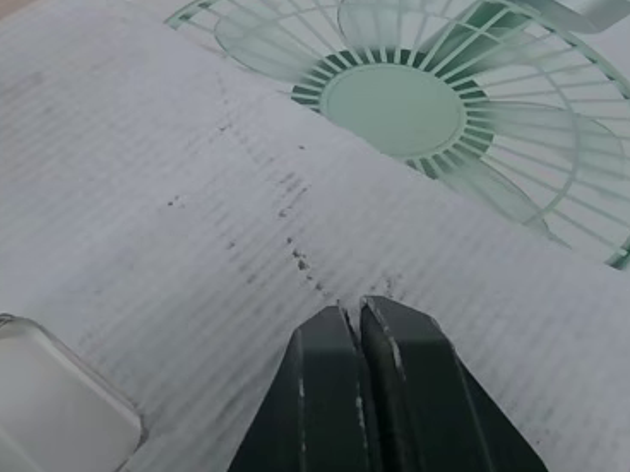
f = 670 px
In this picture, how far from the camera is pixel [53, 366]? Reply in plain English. 9.8cm from the camera.
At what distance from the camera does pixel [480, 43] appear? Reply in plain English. Depth: 16.3cm.
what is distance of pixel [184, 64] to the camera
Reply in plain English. About 14.5cm.
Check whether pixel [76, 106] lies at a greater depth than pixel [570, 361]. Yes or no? yes
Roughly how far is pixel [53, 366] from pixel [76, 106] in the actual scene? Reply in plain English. Around 5.7cm, point to point.
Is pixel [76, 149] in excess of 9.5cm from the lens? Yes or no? yes
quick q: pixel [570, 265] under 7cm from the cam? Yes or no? no
